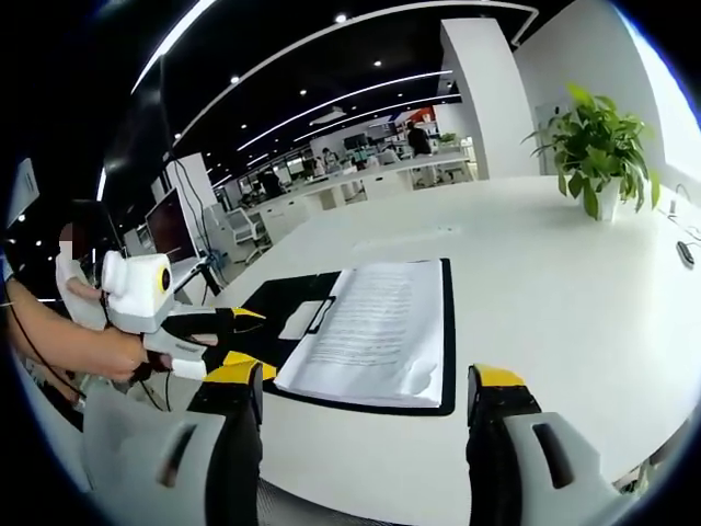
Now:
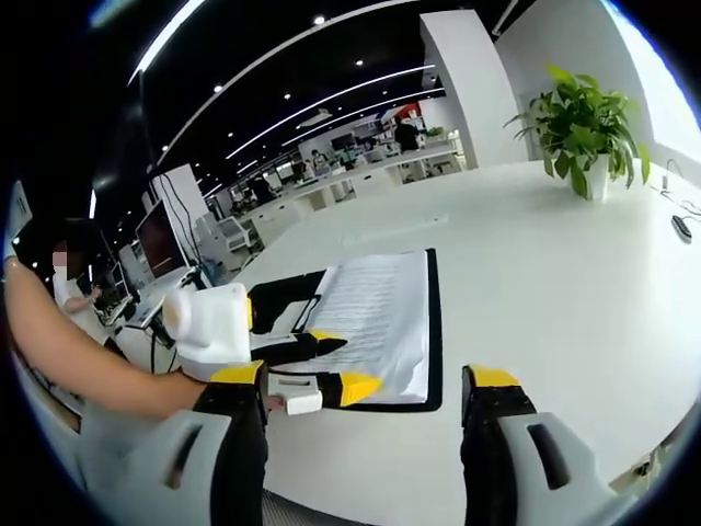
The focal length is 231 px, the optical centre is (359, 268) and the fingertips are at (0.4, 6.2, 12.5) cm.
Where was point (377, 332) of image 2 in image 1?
[393, 337]
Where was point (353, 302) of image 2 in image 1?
[369, 306]
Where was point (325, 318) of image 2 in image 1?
[341, 320]
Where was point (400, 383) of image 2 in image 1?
[415, 387]
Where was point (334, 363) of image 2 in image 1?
[350, 365]
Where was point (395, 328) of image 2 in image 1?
[411, 334]
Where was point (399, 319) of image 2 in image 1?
[414, 325]
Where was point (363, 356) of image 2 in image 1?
[378, 360]
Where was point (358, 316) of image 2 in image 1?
[374, 320]
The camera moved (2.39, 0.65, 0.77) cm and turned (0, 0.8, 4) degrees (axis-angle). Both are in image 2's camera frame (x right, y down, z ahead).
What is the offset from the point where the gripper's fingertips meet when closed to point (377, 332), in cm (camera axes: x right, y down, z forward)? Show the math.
Match in image 1: (393, 337)
Lens distortion: too large to triangulate
Depth by eye ≈ 28.6 cm
Right of the camera ≈ 2.2 cm
Down from the camera ≈ 8.2 cm
From the fingertips = (right, down, depth) - fingertips = (2.2, 8.2, 28.6) - (0.4, 6.2, 12.5) = (1.8, 2.0, 16.1) cm
Would the fingertips close on that exact spot? no
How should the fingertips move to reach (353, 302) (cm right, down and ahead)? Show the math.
Match in image 1: (369, 306)
Lens distortion: small
With the camera's turn undone = (369, 306) rotated by (0, -0.8, -4) degrees = (368, 305)
Shift in x = 368 - 353 = 15 px
Pixels from centre = 368 - 359 = 9 px
Depth = (focal length × move right - pixels from centre × move ahead) / shift = (231 × 2.39 - 9 × 0.77) / 15 = (552.09 - 6.93) / 15 = 545.16 / 15 = 36.3 cm
Right of the camera ≈ -1.0 cm
Down from the camera ≈ 5.5 cm
From the fingertips = (right, down, depth) - fingertips = (-1.0, 5.5, 36.3) - (0.4, 6.2, 12.5) = (-1.4, -0.7, 23.8) cm
Would the fingertips close on that exact spot? no
